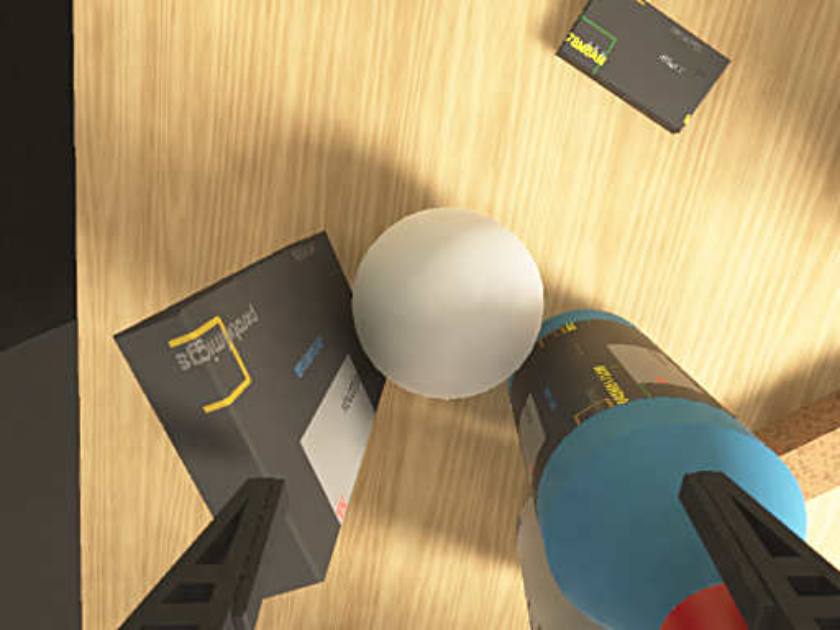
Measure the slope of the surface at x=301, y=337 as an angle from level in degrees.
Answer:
90°
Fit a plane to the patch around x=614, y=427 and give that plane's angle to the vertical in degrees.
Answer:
0°
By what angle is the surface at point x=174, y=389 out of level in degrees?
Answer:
0°
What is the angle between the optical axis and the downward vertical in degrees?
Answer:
16°
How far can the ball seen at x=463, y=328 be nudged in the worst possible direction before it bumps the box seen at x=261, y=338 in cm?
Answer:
0.5 cm
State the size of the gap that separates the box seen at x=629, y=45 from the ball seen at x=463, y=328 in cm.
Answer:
6.3 cm
